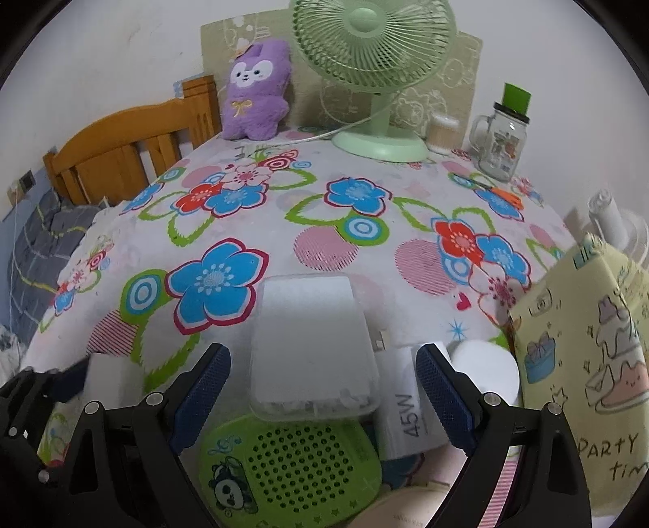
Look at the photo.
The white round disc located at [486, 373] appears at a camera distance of 115 mm.
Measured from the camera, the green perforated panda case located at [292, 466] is 95 mm away.
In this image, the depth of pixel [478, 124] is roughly 339 mm.
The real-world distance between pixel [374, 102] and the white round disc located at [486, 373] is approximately 405 mm.
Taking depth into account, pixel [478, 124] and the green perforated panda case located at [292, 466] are 549 mm apart.
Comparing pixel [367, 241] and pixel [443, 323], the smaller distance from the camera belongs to pixel [443, 323].
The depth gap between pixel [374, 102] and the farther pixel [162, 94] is 68 mm.
